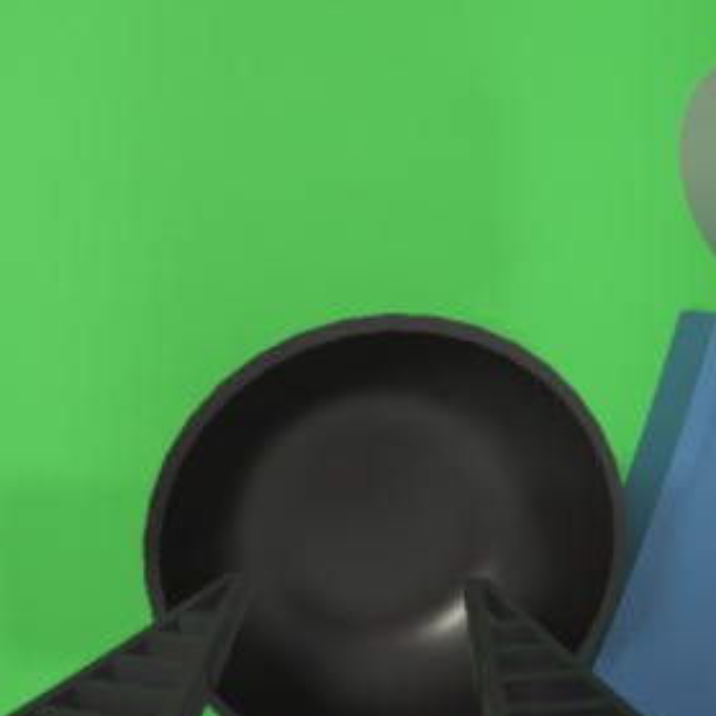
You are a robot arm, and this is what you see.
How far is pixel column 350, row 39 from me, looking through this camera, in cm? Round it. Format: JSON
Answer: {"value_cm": 16}
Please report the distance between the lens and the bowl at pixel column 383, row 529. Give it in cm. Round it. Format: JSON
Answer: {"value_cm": 16}
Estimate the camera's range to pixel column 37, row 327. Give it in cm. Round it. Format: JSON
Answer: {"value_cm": 15}
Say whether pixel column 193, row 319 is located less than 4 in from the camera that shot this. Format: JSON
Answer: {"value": false}
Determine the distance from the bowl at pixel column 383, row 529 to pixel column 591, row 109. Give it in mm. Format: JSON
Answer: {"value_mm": 110}
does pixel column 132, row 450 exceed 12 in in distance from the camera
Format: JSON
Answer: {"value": false}
